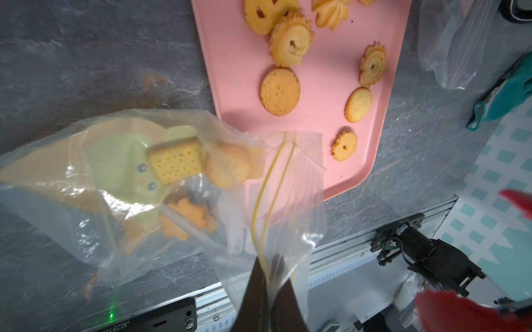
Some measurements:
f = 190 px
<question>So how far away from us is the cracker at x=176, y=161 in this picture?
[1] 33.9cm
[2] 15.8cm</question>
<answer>2</answer>
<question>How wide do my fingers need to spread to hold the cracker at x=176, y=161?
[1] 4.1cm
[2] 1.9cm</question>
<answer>1</answer>
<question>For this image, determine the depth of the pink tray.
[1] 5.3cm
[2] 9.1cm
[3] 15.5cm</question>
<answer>3</answer>
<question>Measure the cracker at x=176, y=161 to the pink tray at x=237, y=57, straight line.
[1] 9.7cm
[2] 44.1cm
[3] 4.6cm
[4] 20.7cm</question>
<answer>1</answer>
